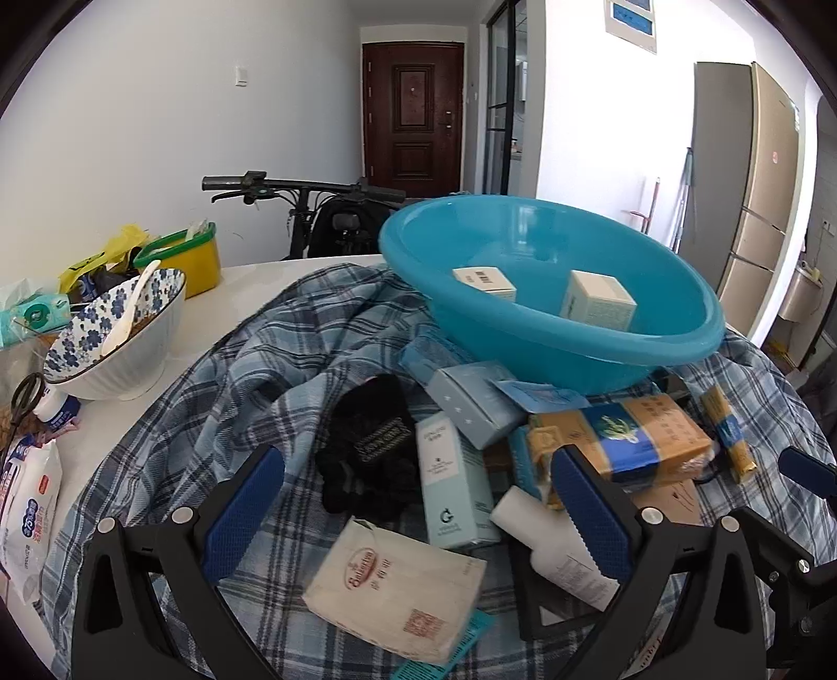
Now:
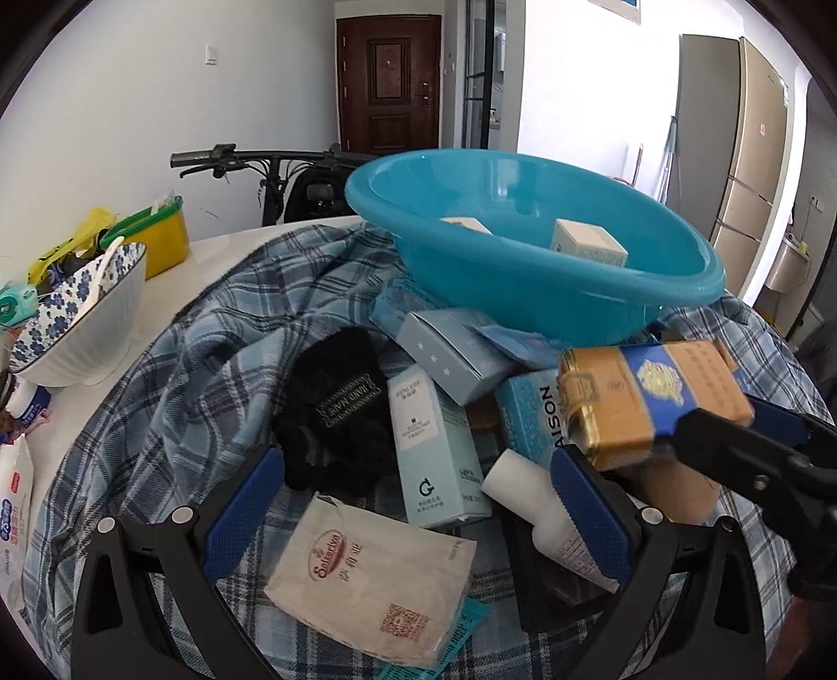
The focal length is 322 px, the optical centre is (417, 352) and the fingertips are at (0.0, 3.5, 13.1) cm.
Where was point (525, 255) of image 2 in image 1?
[539, 324]
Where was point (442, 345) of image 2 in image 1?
[465, 399]
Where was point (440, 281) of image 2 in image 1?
[462, 333]
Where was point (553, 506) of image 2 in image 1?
[550, 534]
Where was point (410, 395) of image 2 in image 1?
[436, 438]
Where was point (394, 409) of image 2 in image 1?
[421, 448]
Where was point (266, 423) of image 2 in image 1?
[310, 456]
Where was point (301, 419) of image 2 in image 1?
[342, 455]
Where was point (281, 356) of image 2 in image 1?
[324, 398]
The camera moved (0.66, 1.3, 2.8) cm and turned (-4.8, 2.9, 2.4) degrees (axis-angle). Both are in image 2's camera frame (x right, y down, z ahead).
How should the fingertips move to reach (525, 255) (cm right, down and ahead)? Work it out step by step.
Same point in image 1: (539, 324)
Lens distortion: too large to triangulate
Estimated depth ≈ 13.9 cm
Right of the camera ≈ 5.0 cm
Down from the camera ≈ -4.5 cm
Offset = (right, down, depth) - fingertips = (5.0, -4.5, 13.9) - (0.0, 3.5, 13.1) = (5.0, -8.0, 0.8) cm
Between the fingers? no
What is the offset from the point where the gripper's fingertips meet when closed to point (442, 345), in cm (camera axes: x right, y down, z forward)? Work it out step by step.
Same point in image 1: (465, 399)
Lens distortion: small
Without the rotation = (465, 399) rotated by (4.8, -2.9, -2.4) degrees = (449, 370)
Disparity in y = 370 - 345 = 25 px
Pixels from centre = 370 - 352 = 18 px
Depth = (focal length · move down - pixels from centre · move ahead) / disparity = (322 · 1.3 - 18 · 2.8) / 25 = (418.6 - 50.4) / 25 = 368.2 / 25 = 14.7 cm
Right of the camera = (x - centre x) · depth / focal length = (442 - 417) · 14.7 / 322 = 1.1 cm
Down from the camera = (y - centre y) · depth / focal length = (345 - 352) · 14.7 / 322 = -0.3 cm
Offset = (right, down, depth) - fingertips = (1.1, -0.3, 14.7) - (0.0, 3.5, 13.1) = (1.1, -3.8, 1.6) cm
Between the fingers? no
